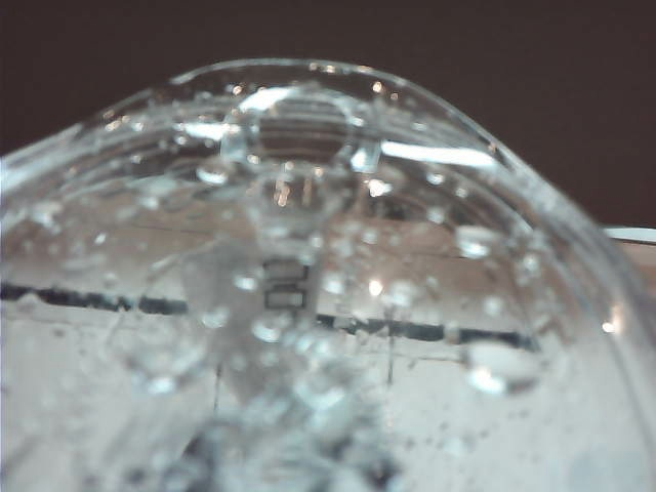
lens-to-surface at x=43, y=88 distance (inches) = 14.0
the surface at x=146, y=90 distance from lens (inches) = 13.8
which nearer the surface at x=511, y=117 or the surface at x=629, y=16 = surface at x=629, y=16
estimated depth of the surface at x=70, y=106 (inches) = 14.3
